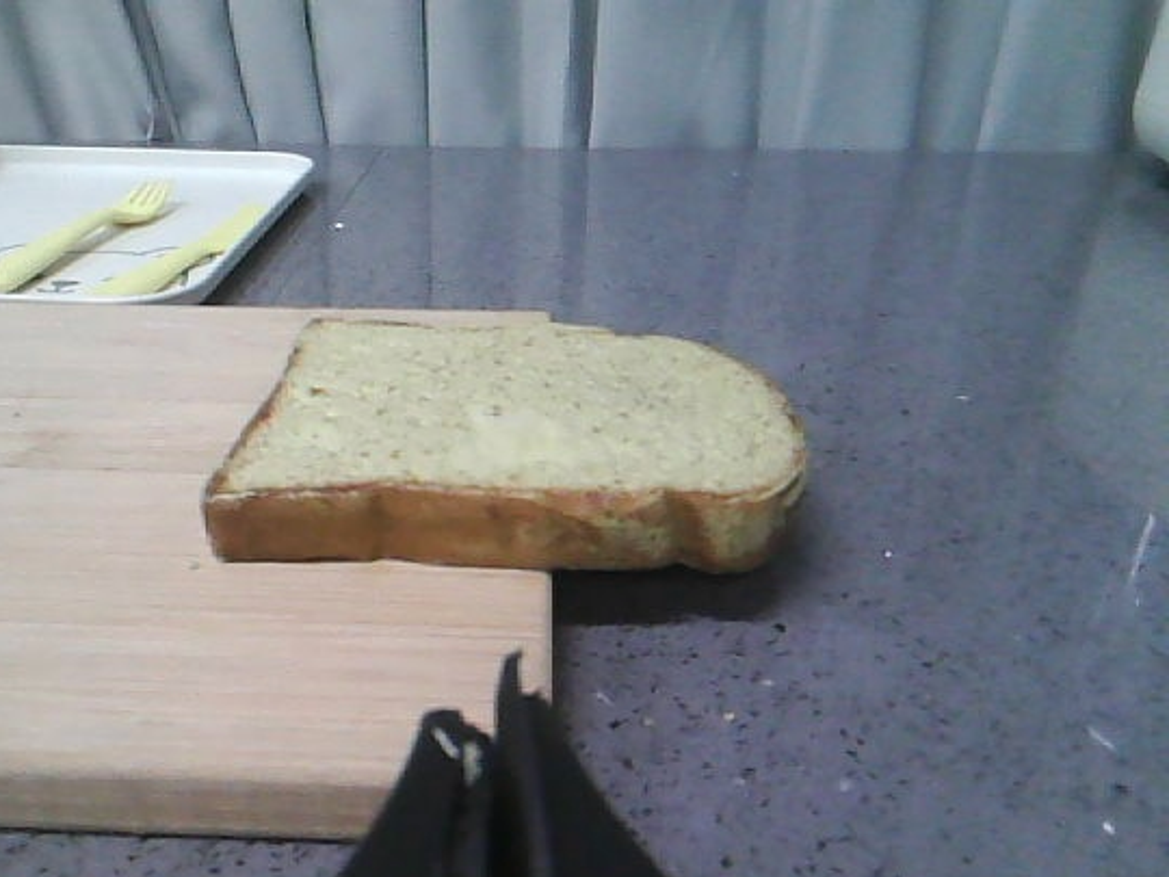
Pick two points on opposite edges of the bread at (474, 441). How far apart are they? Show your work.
Actual size ~ 14.1 cm
Edges: (243, 434), (808, 453)
Size in the image = sqrt((808 - 243)**2 + (453 - 434)**2) = 565 px
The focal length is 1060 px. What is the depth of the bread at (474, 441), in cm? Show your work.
Depth = focal length * actual size / size in the image = 1060 * 14.1 / 565 = 26.5 cm
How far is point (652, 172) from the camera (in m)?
0.670
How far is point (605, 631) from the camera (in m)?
0.253
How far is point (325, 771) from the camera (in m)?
0.191
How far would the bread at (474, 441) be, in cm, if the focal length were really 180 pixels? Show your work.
Depth = focal length * actual size / size in the image = 180 * 14.1 / 565 = 4.5 cm
